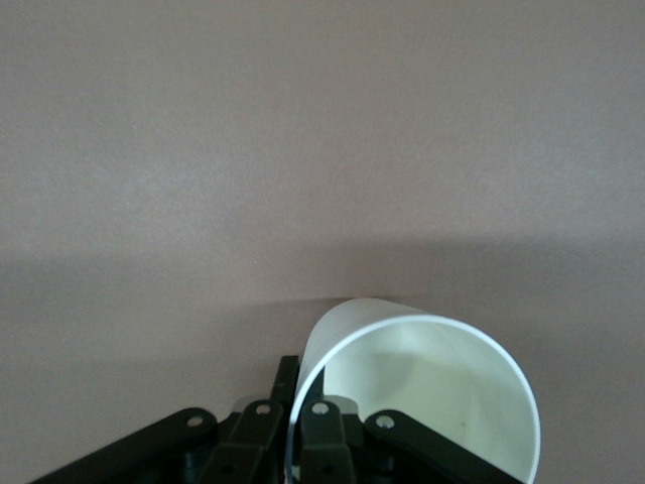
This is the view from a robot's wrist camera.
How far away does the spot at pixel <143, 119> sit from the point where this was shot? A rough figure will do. 8 inches.
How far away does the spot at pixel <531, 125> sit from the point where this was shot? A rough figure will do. 8 inches.
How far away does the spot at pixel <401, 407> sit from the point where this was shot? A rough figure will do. 8 inches.
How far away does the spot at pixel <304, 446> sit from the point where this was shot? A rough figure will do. 4 inches.
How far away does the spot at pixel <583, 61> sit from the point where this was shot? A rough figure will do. 8 inches.
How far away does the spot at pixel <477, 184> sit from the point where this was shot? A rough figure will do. 8 inches.
